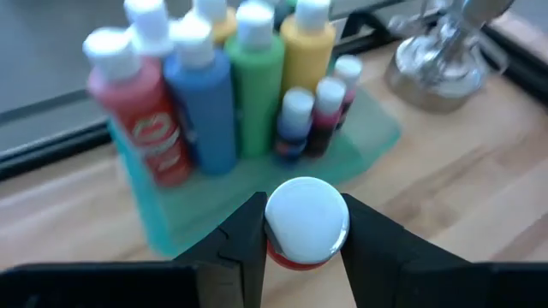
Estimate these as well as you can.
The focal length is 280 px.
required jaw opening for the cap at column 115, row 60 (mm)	28
